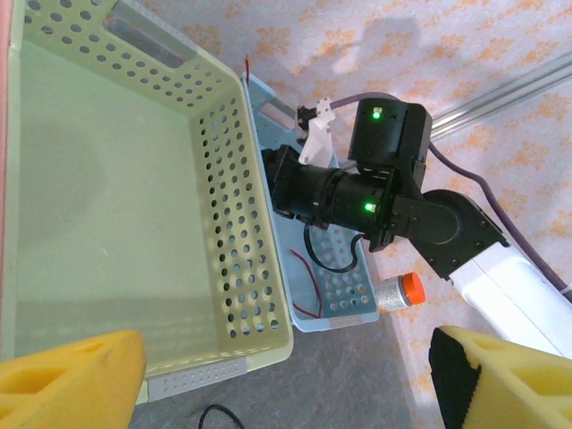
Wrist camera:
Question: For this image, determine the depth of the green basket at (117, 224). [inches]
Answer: It's about 11.5 inches away.

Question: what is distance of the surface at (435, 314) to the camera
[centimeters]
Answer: Roughly 69.5 centimeters.

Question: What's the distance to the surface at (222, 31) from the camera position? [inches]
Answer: The depth is 17.4 inches.

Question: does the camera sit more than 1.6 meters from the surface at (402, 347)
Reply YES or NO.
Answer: NO

